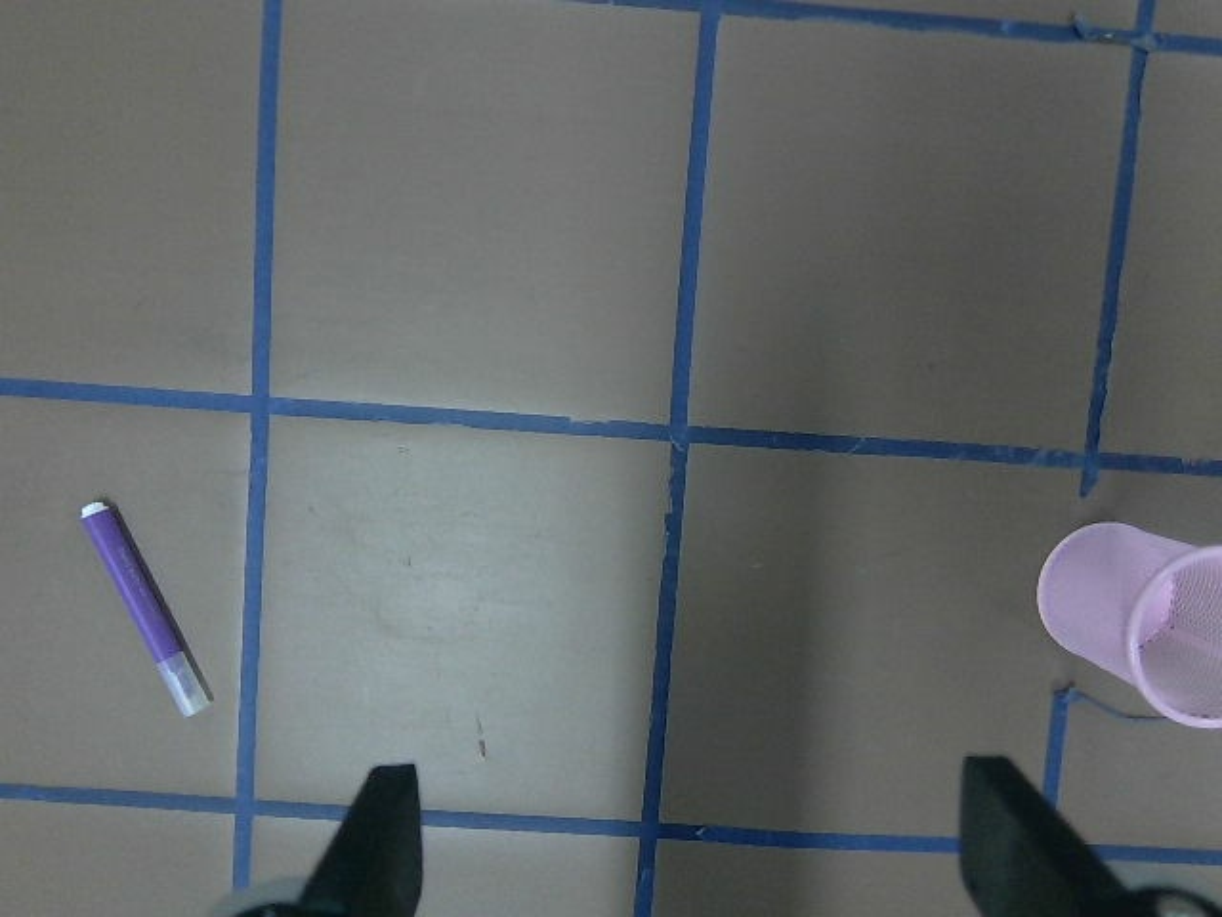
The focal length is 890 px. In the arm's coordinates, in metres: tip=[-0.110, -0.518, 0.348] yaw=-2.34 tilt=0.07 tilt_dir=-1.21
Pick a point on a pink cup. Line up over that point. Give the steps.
Pink cup: at (1131, 597)
Going straight down, the gripper lands at: (624, 532)
Offset right in the picture ~ 0.244 m
Offset up in the picture ~ -0.025 m
Picture right, in the arm's axes = (cos(yaw), sin(yaw)) = (cos(-2.34), sin(-2.34)) = (-0.696, -0.718)
Picture up, in the arm's axes = (-sin(yaw), cos(yaw)) = (0.718, -0.696)
Move = offset right * picture right + offset up * picture up = 0.244 * (-0.696, -0.718) + (-0.025) * (0.718, -0.696) = (-0.188, -0.158) m
Goal = tip + move = (-0.110, -0.518) + (-0.188, -0.158) = (-0.298, -0.676) m
Distance to move = sqrt((-0.188)**2 + (-0.158)**2) = 0.246 m
Already lined up (within 0.02 m)? 0.246 >= 0.02, so no
